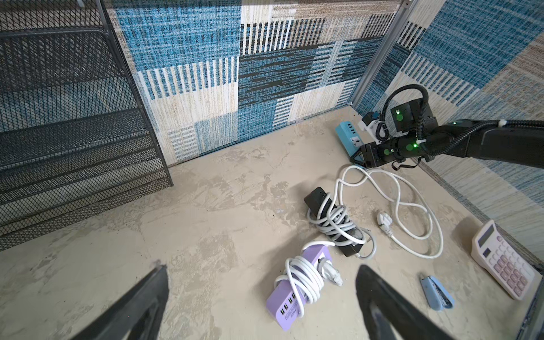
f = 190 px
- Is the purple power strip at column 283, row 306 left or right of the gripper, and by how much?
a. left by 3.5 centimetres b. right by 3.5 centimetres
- b
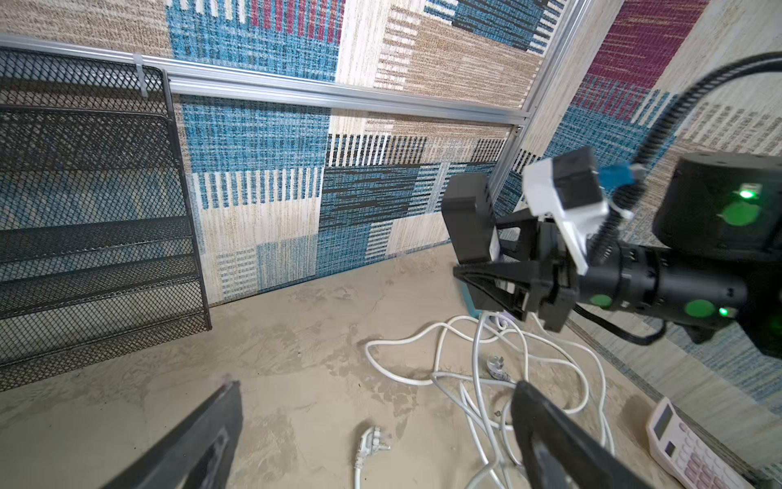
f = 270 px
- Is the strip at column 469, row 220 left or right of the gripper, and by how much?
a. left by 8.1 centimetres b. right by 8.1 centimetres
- b
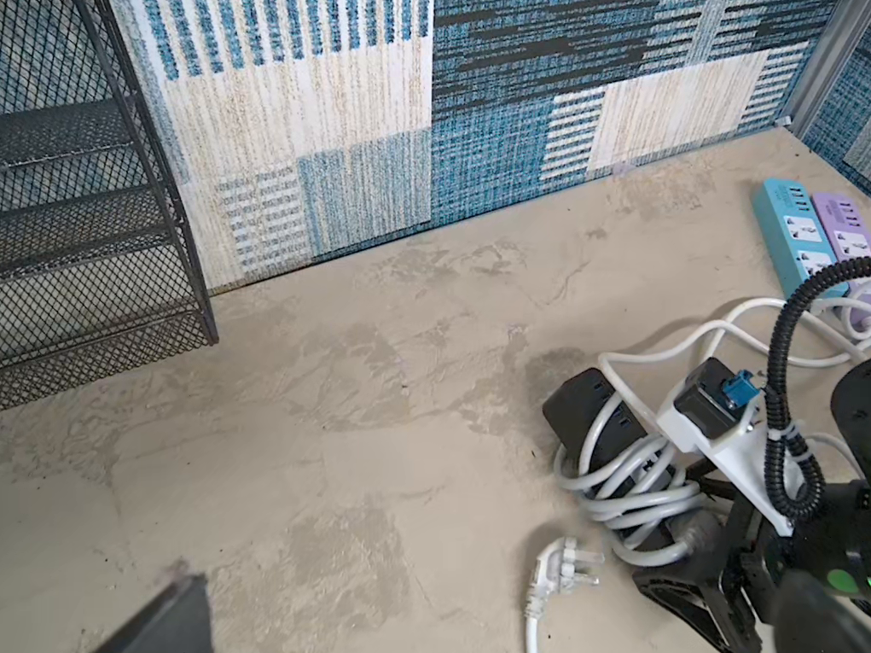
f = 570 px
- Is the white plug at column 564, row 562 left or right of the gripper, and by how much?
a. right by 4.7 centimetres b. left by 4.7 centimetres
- a
